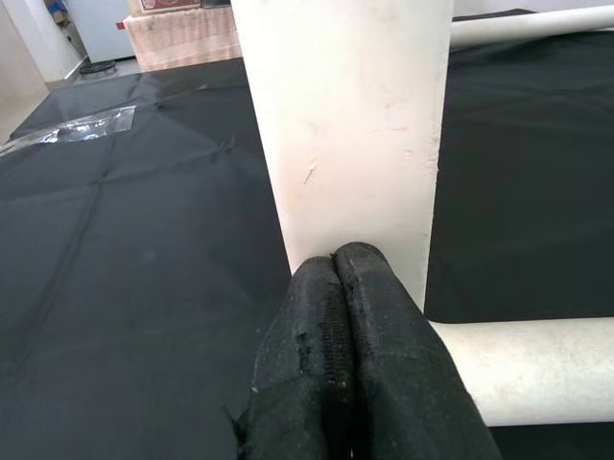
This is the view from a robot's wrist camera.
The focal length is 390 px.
In the real scene, point (89,228) and point (597,356) are separated by 31.3 cm, point to point.
Looking through the camera, point (501,289) is about 20.8 cm away.
The distance between the lens and point (552,254) is 22.7 cm.
From the look of it, point (388,14) is 7.5 cm from the camera.
The depth of point (89,228) is 29.0 cm.
Behind point (597,356), at a greater camera distance, sits point (528,103), by 24.9 cm.
The distance from the camera to point (188,209) is 29.9 cm.
